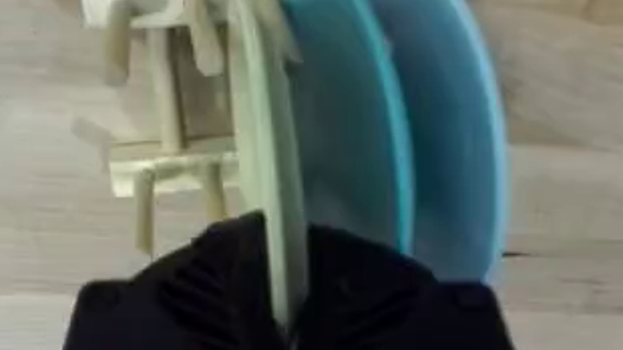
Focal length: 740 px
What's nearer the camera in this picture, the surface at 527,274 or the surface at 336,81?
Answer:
the surface at 336,81
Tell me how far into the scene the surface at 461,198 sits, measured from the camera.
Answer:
8.2 inches
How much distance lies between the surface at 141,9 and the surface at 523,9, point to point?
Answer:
5.8 inches
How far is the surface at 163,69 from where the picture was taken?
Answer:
10.7 inches
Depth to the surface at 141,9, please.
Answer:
9.9 inches
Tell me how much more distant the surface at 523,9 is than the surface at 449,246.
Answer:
3.2 inches
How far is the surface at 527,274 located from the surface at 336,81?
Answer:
7.6 inches
